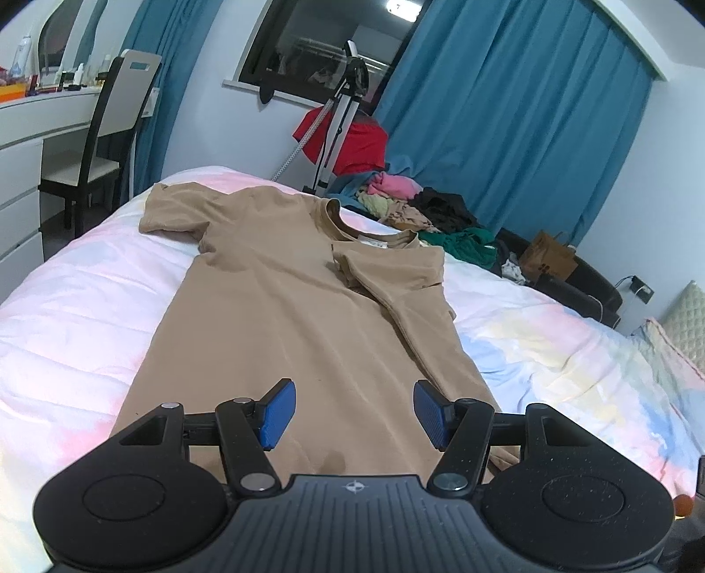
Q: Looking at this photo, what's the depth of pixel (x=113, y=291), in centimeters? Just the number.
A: 27.1
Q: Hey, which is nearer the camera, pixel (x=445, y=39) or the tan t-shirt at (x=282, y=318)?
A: tan t-shirt at (x=282, y=318)
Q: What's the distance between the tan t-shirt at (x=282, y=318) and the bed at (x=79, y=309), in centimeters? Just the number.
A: 22.4
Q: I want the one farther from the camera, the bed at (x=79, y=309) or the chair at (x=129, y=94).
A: chair
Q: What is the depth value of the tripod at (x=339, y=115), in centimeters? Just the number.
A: 104.3
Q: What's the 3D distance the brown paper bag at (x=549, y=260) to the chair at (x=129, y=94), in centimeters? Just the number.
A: 226.2
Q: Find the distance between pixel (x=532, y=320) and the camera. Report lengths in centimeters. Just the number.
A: 70.7
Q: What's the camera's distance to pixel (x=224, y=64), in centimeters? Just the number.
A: 132.8
